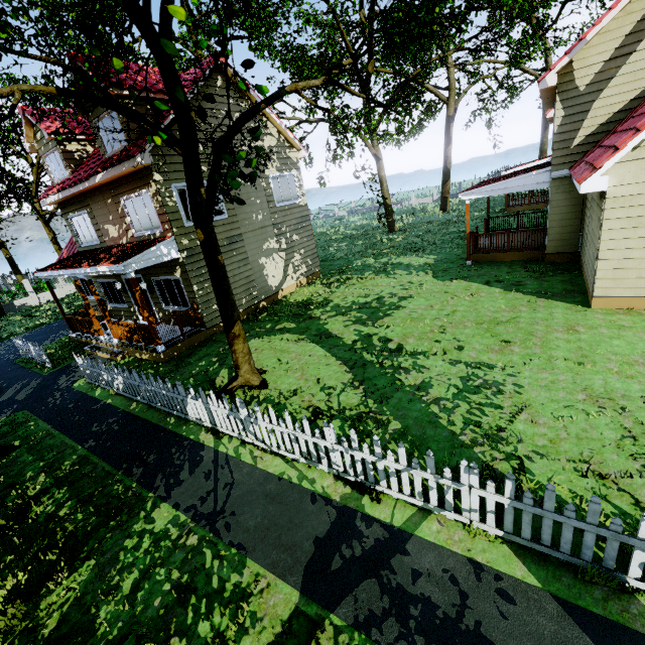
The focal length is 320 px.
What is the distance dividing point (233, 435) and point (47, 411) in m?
6.79

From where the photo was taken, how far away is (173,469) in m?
6.27

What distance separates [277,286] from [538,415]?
1191 cm

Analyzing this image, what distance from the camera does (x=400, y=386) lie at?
7.17 metres

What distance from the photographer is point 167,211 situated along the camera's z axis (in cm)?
1077

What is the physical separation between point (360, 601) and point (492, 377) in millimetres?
4891

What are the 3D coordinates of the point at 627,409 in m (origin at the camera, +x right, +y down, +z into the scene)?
(5.03, 1.44, 5.32)

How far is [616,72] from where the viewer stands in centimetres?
1008

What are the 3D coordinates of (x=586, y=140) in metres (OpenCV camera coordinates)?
(9.03, -6.23, 11.05)

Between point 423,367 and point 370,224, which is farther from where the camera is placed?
point 370,224

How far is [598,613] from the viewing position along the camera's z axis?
127 inches

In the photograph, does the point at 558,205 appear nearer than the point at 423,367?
No

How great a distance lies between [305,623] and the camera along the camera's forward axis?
3619 mm

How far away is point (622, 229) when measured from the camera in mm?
7789

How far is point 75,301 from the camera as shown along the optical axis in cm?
2495

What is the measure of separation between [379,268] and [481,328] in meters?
9.02

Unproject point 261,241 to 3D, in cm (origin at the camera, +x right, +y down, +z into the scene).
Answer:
(-272, -362, 1438)

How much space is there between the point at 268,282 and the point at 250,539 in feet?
37.7

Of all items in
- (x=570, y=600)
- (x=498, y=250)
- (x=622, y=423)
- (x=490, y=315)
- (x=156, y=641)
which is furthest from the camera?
(x=498, y=250)

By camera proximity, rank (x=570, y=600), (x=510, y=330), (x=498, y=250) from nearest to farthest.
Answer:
(x=570, y=600), (x=510, y=330), (x=498, y=250)

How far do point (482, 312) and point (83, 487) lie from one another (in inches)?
426

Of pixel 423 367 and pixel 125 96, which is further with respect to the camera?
pixel 125 96

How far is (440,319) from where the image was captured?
9.97 metres
